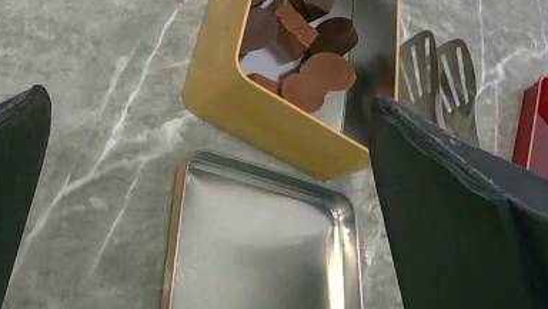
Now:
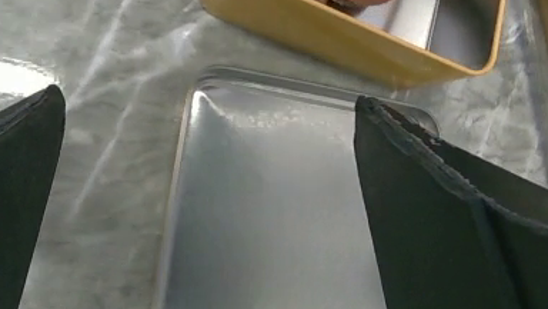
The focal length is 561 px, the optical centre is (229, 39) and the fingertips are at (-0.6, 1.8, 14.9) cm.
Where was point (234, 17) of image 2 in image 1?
[210, 115]
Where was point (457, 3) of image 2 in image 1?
[356, 119]
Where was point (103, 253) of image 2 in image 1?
[116, 305]
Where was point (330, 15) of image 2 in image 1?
[288, 108]
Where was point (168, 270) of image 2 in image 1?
out of view
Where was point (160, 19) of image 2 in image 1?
[156, 113]
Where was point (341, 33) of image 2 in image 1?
[290, 126]
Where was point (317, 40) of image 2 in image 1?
[268, 136]
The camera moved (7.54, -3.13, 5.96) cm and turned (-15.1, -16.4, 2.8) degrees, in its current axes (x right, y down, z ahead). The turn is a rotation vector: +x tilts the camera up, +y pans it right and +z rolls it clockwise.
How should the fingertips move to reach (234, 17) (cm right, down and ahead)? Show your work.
Match in image 1: (210, 115)
Lens distortion: small
Without the rotation = (210, 115) rotated by (15.1, 16.4, -2.8) degrees = (375, -38)
Shift in x = 375 − 234 = 141 px
Pixels from centre = 375 − 229 = 146 px
Depth = (focal length × move right − pixels from centre × move ahead) ÷ shift = (561 × 7.54 − 146 × 5.96) ÷ 141 = (4229.94 − 870.16) ÷ 141 = 3359.78 ÷ 141 = 23.8 cm
Right of the camera = (x − centre x) × depth ÷ focal length = (234 − 229) × 23.8 ÷ 561 = 0.2 cm
Down from the camera = (y − centre y) × depth ÷ focal length = (17 − 39) × 23.8 ÷ 561 = -0.9 cm
From the fingertips = (right, down, depth) − fingertips = (0.2, -0.9, 23.8) − (-0.6, 1.8, 14.9) = (0.8, -2.7, 8.9) cm
Between the fingers? no
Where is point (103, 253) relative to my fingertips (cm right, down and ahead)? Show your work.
Match in image 1: (116, 305)
Lens distortion: small
Without the rotation = (116, 305) rotated by (15.1, 16.4, -2.8) degrees = (290, 139)
Shift in x = 290 − 103 = 187 px
Pixels from centre = 290 − 229 = 61 px
Depth = (focal length × move right − pixels from centre × move ahead) ÷ shift = (561 × 7.54 − 61 × 5.96) ÷ 187 = (4229.94 − 363.56) ÷ 187 = 3866.38 ÷ 187 = 20.7 cm
Right of the camera = (x − centre x) × depth ÷ focal length = (103 − 229) × 20.7 ÷ 561 = -4.6 cm
Down from the camera = (y − centre y) × depth ÷ focal length = (253 − 39) × 20.7 ÷ 561 = 7.9 cm
From the fingertips = (right, down, depth) − fingertips = (-4.6, 7.9, 20.7) − (-0.6, 1.8, 14.9) = (-4.0, 6.1, 5.8) cm
Between the fingers? no
